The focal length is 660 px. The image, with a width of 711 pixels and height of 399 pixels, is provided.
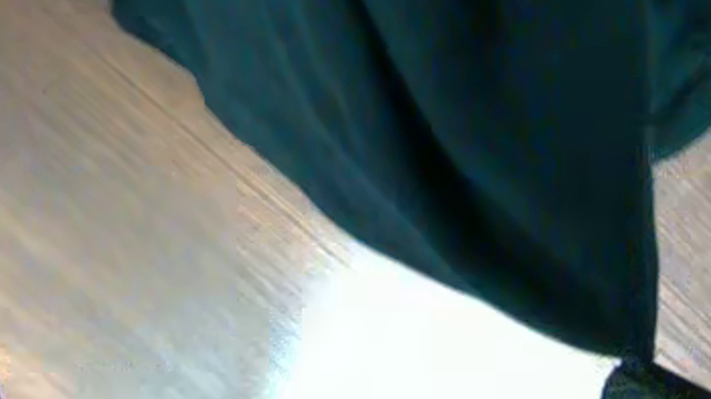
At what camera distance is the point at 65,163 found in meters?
0.313

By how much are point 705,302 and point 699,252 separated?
0.028m

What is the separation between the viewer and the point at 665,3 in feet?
0.947

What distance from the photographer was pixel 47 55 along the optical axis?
0.968ft

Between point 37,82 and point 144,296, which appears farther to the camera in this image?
point 144,296

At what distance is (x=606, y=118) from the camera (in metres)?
0.292

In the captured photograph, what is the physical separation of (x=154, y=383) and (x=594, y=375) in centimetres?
23.2

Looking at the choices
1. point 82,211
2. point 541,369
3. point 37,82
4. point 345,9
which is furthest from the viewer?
point 541,369

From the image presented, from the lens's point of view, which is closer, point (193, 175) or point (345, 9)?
point (345, 9)

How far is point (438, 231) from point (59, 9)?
0.667ft

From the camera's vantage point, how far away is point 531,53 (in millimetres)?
285

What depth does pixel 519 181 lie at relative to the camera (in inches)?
11.68

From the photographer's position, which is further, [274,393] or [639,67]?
[274,393]

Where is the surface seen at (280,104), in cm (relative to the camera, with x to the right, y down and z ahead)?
(-3.4, -4.3, 29.4)

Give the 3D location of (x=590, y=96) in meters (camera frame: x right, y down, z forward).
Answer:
(0.100, -0.045, 0.290)

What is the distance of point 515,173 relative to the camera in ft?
0.970

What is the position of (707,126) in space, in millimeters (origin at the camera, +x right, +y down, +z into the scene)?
(158, -33, 309)

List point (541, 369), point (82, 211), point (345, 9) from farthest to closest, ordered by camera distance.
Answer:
point (541, 369)
point (82, 211)
point (345, 9)

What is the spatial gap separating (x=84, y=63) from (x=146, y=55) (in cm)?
3.1

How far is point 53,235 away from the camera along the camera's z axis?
1.067 feet

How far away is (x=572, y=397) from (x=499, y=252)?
10.6 centimetres

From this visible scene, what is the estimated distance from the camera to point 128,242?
0.328 meters

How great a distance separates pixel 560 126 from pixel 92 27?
0.216m
